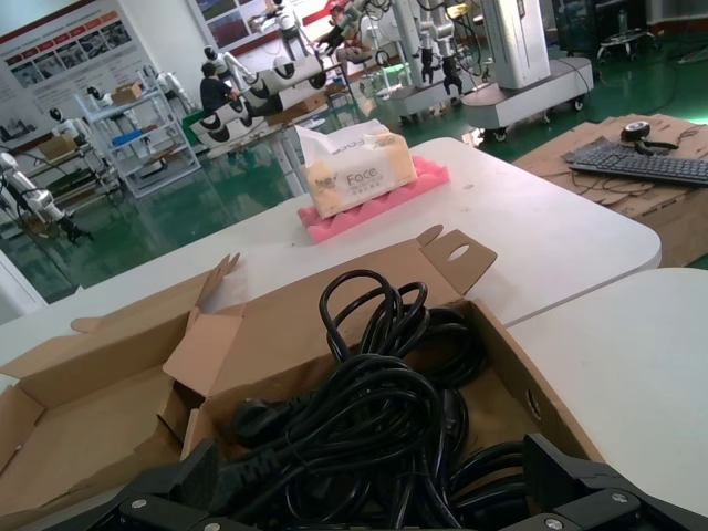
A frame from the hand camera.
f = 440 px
foreground pick, pixel (690, 394) vs pixel (66, 302) = Pixel (690, 394)
foreground pick, pixel (512, 284) vs pixel (670, 47) = Pixel (512, 284)
foreground pick, pixel (607, 65) vs pixel (545, 264) = Pixel (545, 264)
3D dist pixel (512, 284) to pixel (670, 47) = 369.2 centimeters
Euclidean distance pixel (66, 302) to pixel (690, 394) = 100.1 centimeters
